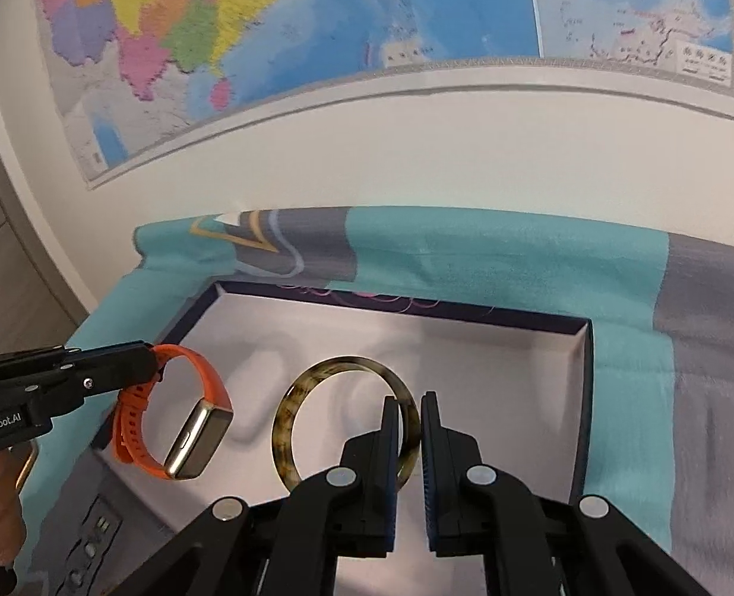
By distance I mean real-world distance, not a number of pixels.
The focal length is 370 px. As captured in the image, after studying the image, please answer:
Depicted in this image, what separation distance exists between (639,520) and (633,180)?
0.675ft

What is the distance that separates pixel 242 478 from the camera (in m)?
0.189

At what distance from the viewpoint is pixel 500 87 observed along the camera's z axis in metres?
0.194

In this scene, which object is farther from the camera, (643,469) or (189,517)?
(189,517)

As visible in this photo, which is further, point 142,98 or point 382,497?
point 142,98

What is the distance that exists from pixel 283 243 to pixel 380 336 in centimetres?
17.0

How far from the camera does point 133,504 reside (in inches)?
7.43

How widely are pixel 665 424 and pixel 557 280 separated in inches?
5.12

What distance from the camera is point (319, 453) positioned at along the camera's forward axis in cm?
19.0

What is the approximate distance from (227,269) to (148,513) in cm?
28.3

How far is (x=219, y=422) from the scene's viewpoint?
142mm

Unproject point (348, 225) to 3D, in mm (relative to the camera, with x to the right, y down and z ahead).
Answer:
(-16, -62, 305)

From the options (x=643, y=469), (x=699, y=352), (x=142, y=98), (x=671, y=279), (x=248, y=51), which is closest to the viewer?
(x=643, y=469)

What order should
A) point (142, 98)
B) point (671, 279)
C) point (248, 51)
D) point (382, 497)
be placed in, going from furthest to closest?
point (142, 98)
point (248, 51)
point (671, 279)
point (382, 497)

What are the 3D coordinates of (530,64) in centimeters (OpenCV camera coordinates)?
(9.5, -14.6, 17.3)

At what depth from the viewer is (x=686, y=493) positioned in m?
0.106

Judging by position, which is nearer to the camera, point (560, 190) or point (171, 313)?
point (560, 190)

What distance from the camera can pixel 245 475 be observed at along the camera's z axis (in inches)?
7.49

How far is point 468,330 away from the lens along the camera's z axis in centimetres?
21.3

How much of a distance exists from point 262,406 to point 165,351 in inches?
3.34

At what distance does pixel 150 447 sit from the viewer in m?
0.221

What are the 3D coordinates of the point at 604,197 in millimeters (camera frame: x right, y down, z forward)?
(160, -71, 204)

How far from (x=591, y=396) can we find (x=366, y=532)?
5.04 inches
